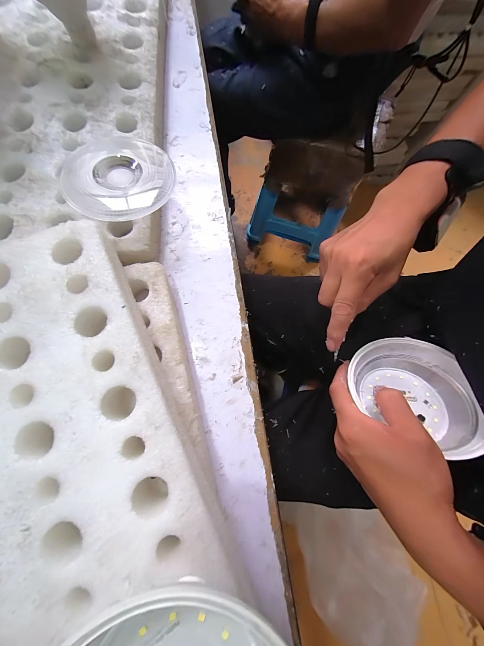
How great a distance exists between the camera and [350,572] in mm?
670

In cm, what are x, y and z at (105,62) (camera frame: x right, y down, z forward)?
(-17.5, -33.2, 30.2)

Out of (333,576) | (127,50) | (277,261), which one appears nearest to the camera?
(127,50)

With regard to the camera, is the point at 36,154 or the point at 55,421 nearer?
the point at 55,421

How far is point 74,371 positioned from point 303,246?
1116 mm

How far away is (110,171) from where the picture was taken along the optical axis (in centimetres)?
25.5

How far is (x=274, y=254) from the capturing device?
111.7 centimetres

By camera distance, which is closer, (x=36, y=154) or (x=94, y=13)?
(x=36, y=154)

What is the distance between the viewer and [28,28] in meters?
0.311

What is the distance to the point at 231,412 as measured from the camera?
0.250 m

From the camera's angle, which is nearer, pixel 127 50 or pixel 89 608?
pixel 89 608

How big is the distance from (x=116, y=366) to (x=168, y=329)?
0.199 feet

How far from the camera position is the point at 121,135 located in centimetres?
27.7

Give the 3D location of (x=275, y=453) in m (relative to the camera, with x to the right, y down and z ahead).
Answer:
(0.043, 0.166, 0.302)

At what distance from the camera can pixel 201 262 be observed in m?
0.288

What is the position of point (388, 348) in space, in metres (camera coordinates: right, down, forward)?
(0.161, 0.028, 0.259)

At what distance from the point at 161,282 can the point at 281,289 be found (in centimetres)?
20.5

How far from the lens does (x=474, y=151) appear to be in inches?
7.90

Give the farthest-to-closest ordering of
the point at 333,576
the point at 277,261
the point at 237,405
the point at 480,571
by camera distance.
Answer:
the point at 277,261 > the point at 333,576 > the point at 237,405 > the point at 480,571

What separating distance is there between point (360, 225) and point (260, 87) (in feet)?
1.755

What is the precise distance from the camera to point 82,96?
28.8cm

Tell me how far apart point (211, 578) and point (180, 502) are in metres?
0.049

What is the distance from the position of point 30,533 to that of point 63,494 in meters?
0.026
